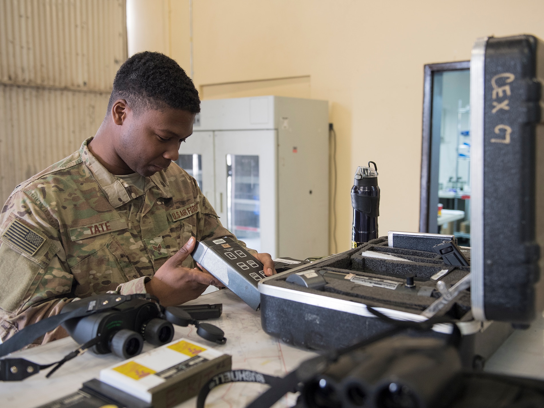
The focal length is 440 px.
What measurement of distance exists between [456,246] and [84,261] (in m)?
0.96

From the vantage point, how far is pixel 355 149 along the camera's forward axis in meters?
3.53

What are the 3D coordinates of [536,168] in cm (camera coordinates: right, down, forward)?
(34, -5, 56)

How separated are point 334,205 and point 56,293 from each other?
2.81 m

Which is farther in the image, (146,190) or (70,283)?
(146,190)

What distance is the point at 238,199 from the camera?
3.49m

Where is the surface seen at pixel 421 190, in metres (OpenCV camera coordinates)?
(1.10, -0.10, 3.25)

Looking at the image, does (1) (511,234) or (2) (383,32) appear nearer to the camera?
(1) (511,234)

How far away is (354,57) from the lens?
11.3 feet

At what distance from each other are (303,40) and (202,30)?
1.14 meters

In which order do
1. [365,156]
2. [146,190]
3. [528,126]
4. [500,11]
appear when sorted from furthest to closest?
[365,156], [500,11], [146,190], [528,126]

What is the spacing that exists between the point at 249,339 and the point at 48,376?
36 centimetres

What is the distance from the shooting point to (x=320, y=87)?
3650mm

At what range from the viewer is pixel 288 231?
133 inches

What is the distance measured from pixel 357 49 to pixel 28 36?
2648mm

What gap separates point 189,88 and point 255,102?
1.92 m

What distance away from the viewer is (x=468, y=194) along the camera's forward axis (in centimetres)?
471

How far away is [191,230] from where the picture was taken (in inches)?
61.3

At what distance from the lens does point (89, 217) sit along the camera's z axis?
49.6 inches

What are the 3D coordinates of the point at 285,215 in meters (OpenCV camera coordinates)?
(0.10, 0.09, 3.33)

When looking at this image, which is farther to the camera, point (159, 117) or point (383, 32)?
point (383, 32)

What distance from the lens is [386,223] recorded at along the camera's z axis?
344 centimetres

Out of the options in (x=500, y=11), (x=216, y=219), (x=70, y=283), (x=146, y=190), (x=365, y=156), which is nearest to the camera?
(x=70, y=283)
